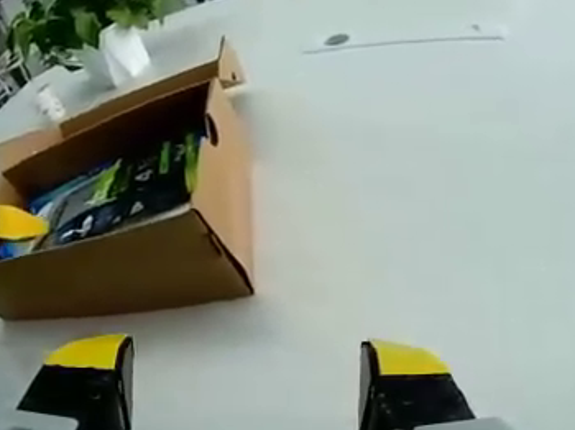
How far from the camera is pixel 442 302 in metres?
0.19

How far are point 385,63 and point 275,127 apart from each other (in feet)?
0.55

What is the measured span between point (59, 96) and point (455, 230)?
1.02 meters

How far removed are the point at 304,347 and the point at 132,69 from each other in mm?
665

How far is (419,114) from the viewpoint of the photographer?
0.31 meters

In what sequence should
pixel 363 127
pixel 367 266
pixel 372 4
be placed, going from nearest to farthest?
1. pixel 367 266
2. pixel 363 127
3. pixel 372 4

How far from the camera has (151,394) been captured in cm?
19.5

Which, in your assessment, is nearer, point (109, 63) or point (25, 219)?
point (25, 219)

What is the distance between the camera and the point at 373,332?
191 millimetres

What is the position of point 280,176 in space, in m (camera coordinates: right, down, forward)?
(-0.006, -0.034, 0.303)

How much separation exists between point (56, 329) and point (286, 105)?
33.2 centimetres

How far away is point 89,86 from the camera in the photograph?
2.386 feet

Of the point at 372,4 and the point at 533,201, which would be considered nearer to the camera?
the point at 533,201

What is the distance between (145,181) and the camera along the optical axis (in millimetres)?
238

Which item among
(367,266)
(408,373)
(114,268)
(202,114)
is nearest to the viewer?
(408,373)

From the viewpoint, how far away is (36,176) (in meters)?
0.32

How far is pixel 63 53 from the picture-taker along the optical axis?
1.779 feet

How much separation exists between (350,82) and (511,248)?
26.1 cm

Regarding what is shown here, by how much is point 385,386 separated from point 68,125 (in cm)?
52.7

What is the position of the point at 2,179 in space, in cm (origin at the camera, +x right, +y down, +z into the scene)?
(-33.1, -3.3, 30.5)

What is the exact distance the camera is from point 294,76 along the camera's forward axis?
1.382 ft

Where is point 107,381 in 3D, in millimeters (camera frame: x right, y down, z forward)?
(-45, 46, 75)

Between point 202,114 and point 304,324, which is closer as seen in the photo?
point 304,324
